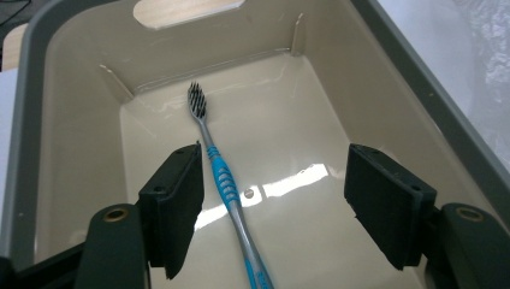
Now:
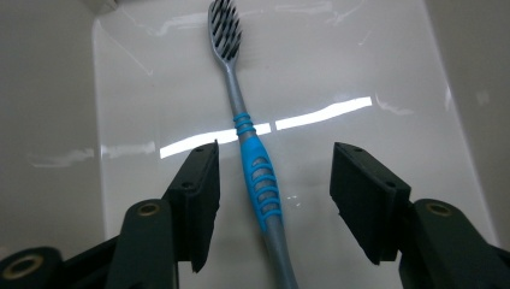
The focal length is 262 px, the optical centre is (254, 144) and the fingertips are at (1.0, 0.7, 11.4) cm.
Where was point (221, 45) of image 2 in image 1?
[196, 109]
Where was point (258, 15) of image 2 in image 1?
[217, 92]
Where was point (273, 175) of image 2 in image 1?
[232, 176]
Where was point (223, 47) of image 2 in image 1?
[196, 111]
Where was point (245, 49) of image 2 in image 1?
[211, 111]
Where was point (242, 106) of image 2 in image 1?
[211, 142]
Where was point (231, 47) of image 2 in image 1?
[201, 110]
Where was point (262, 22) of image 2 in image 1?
[220, 95]
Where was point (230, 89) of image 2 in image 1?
[203, 134]
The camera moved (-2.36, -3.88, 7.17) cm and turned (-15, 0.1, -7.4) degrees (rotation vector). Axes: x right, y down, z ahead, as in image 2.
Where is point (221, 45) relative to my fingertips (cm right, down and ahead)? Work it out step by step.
In image 1: (196, 109)
Lens distortion: small
With the camera's turn undone = (196, 109) rotated by (15, -0.1, 7.4) degrees = (201, 27)
Disparity in x = 201 - 221 = -20 px
Pixels from centre = 201 - 254 = -53 px
Depth = (focal length * move right - pixels from centre * move ahead) / disparity = (262 * (-2.36) - (-53) * 7.17) / (-20) = (-618.32 - (-380.01)) / (-20) = -238.31 / (-20) = 11.9 cm
Right of the camera = (x - centre x) * depth / focal length = (221 - 254) * 11.9 / 262 = -1.5 cm
Down from the camera = (y - centre y) * depth / focal length = (45 - 144) * 11.9 / 262 = -4.5 cm
Offset = (right, down, depth) - fingertips = (-1.5, -4.5, 11.9) - (1.0, 0.7, 11.4) = (-2.5, -5.2, 0.5) cm
Is that point where the fingertips would close? no
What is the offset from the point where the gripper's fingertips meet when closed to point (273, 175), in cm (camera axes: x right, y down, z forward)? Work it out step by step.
In image 1: (232, 176)
Lens distortion: small
With the camera's turn undone = (232, 176) rotated by (15, -0.1, 7.4) degrees = (232, 104)
Disparity in y = 104 - 175 = -71 px
Pixels from centre = 104 - 144 = -40 px
Depth = (focal length * move down - pixels from centre * move ahead) / disparity = (262 * (-3.88) - (-40) * 7.17) / (-71) = (-1016.56 - (-286.8)) / (-71) = -729.76 / (-71) = 10.3 cm
Right of the camera = (x - centre x) * depth / focal length = (273 - 254) * 10.3 / 262 = 0.7 cm
Down from the camera = (y - centre y) * depth / focal length = (175 - 144) * 10.3 / 262 = 1.2 cm
Offset = (right, down, depth) - fingertips = (0.7, 1.2, 10.3) - (1.0, 0.7, 11.4) = (-0.3, 0.5, -1.1) cm
Is that point where the fingertips would close? yes
